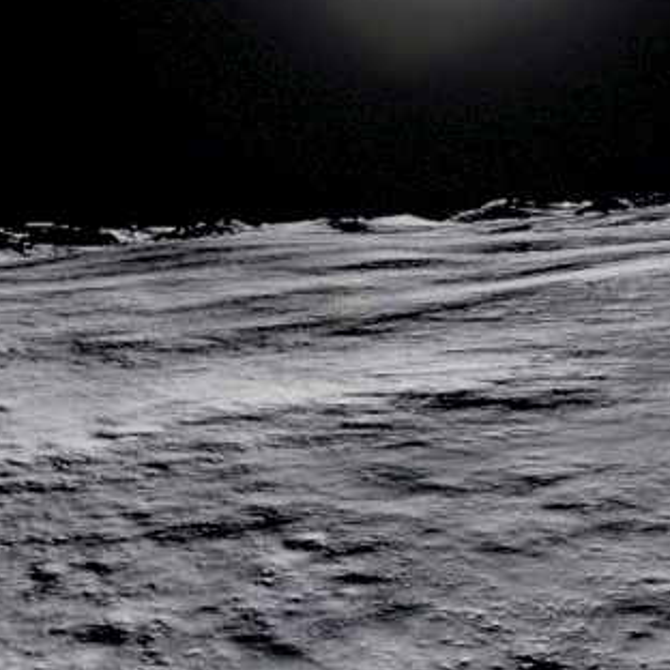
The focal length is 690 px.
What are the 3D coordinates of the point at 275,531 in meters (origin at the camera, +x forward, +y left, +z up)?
(12.22, 1.09, -3.64)

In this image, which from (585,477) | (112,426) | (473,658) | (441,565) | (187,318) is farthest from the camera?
(187,318)

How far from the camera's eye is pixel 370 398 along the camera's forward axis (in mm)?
22188

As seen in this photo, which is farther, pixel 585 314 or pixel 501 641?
pixel 585 314

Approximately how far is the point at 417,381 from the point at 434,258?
5223 cm

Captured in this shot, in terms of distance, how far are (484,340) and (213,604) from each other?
2124 centimetres

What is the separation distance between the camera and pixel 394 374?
25285mm

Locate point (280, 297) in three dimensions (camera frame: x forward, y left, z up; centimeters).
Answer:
(5186, 408, 247)

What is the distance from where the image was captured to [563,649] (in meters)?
7.79

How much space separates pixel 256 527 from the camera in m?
12.5

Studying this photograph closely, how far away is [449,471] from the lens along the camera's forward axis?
14480 mm

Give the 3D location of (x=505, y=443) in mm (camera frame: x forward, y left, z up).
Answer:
(15859, -3976, -2595)

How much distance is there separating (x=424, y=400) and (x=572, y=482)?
331 inches

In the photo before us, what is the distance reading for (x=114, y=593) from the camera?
10.4 metres

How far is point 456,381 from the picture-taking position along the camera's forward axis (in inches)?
901

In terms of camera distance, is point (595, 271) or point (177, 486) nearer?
point (177, 486)

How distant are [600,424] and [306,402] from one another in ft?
31.2

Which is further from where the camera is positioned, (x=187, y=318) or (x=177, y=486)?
(x=187, y=318)

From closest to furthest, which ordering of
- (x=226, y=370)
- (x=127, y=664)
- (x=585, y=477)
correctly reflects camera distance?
(x=127, y=664)
(x=585, y=477)
(x=226, y=370)

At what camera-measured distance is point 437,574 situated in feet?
32.6

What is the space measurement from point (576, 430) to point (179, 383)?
16.7m

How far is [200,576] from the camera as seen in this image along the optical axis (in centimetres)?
1069

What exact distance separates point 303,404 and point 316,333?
570 inches
